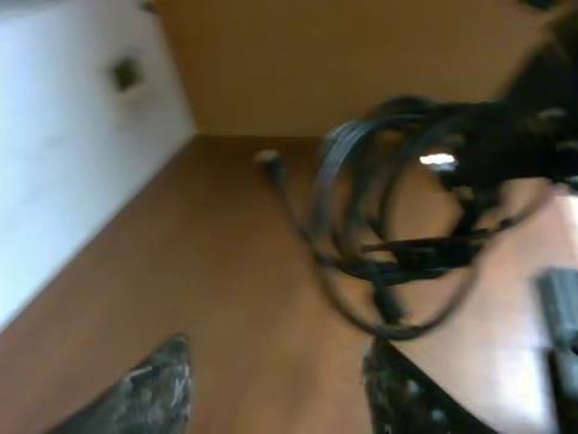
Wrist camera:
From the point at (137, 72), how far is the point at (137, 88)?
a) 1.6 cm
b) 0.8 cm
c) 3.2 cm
c
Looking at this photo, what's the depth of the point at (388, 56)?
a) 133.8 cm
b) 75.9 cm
b
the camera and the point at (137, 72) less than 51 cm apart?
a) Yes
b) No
b
